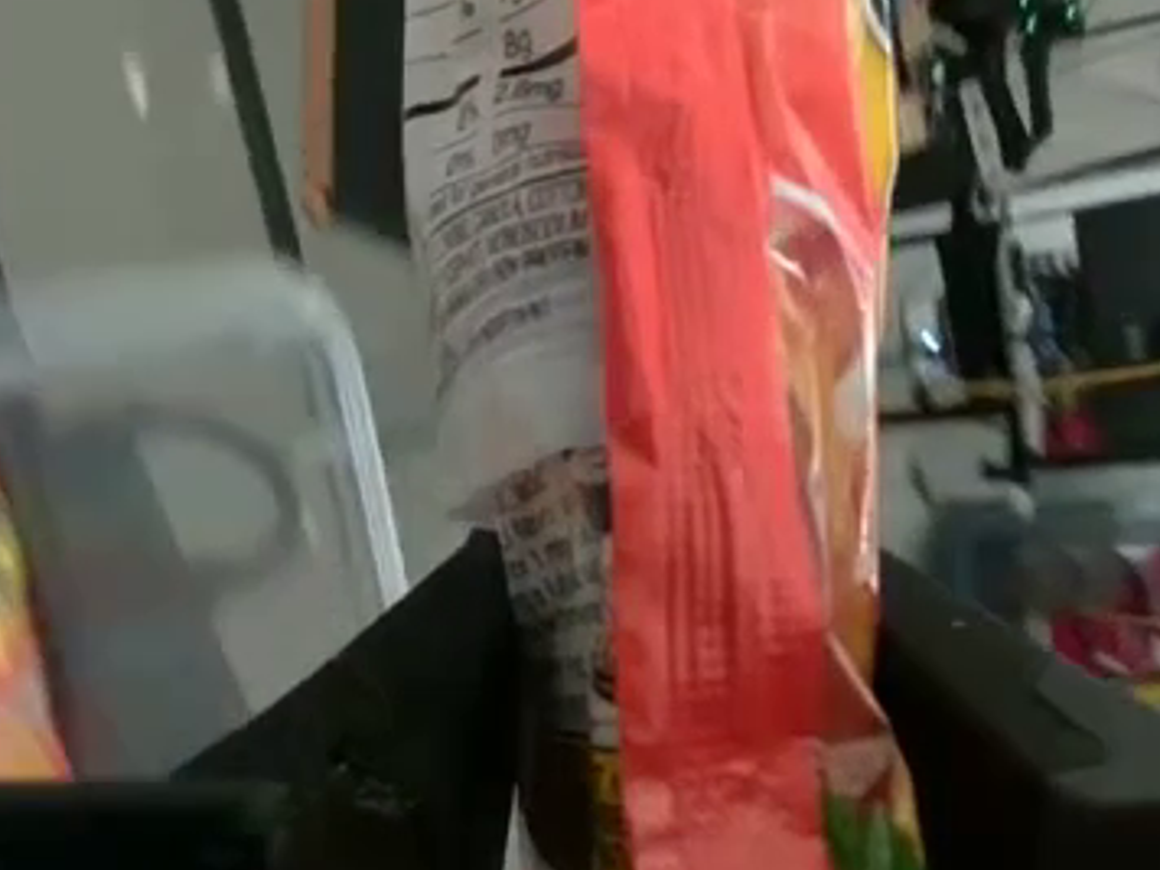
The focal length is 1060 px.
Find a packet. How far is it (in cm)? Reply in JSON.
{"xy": [646, 47], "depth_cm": 7.5}
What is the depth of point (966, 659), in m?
0.073
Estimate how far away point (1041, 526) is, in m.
3.837
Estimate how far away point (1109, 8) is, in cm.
264.4
